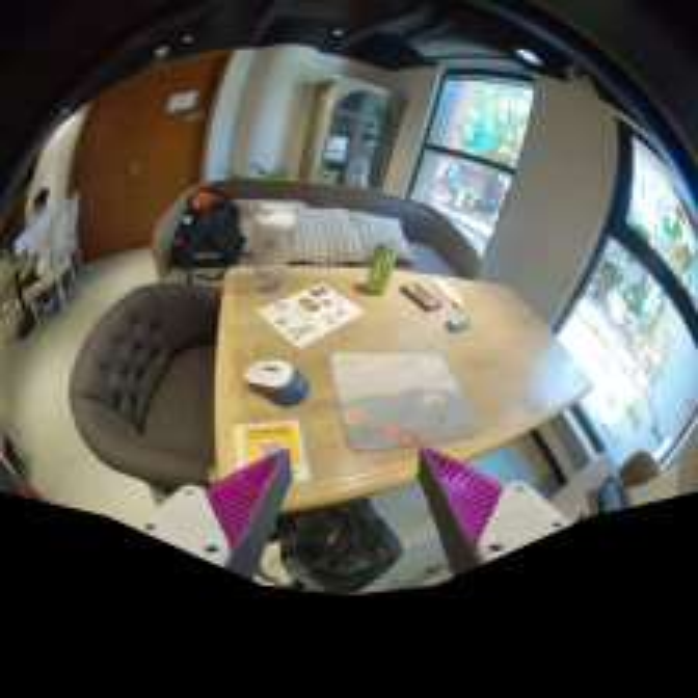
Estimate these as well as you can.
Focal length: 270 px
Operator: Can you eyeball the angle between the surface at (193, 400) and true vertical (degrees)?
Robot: 90
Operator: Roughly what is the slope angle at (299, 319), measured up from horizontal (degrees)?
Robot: 1
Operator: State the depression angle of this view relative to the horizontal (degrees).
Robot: 42
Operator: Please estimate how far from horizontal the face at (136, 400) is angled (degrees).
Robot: 73
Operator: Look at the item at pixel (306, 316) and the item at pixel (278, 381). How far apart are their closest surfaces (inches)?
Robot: 4
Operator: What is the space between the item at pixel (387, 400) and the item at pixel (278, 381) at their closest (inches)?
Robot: 2
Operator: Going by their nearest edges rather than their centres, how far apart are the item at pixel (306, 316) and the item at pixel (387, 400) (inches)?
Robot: 2
